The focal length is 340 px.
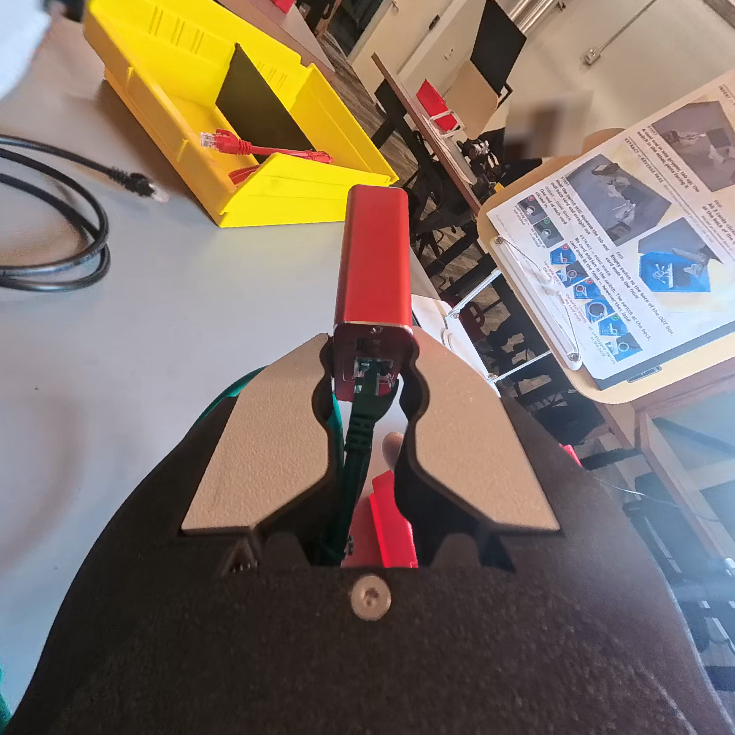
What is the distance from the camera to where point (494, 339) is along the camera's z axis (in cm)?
227.2

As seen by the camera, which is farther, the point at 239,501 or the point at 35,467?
the point at 35,467

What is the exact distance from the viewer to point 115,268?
0.810 feet

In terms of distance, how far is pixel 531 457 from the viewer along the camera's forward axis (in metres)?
0.076

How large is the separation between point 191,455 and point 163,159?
37.8 centimetres

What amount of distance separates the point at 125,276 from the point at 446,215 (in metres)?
2.072

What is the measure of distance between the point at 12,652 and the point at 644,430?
2.038 m

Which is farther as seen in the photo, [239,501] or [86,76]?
[86,76]

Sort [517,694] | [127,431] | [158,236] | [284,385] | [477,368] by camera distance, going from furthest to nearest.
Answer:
[477,368]
[158,236]
[127,431]
[284,385]
[517,694]

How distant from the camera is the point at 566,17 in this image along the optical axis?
3735 millimetres

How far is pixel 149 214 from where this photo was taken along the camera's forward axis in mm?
290

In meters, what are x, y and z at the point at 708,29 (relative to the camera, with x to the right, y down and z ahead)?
(3.223, -3.196, 3.086)

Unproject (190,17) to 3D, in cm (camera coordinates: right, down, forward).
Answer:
(-18.0, -35.7, 33.8)

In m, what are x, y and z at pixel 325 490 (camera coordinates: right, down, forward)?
(-0.009, 0.026, 0.071)

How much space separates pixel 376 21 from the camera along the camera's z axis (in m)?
4.559

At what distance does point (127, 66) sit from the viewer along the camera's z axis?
0.291 m

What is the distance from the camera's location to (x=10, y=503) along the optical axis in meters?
0.159

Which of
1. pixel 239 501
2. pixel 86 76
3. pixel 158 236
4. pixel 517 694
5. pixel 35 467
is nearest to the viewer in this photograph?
pixel 517 694

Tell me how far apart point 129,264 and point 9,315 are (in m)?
0.083

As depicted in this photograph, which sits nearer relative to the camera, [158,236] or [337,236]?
[158,236]

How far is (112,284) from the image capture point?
240 mm

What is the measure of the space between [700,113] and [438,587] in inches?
26.46

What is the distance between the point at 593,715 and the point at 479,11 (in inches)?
235.13
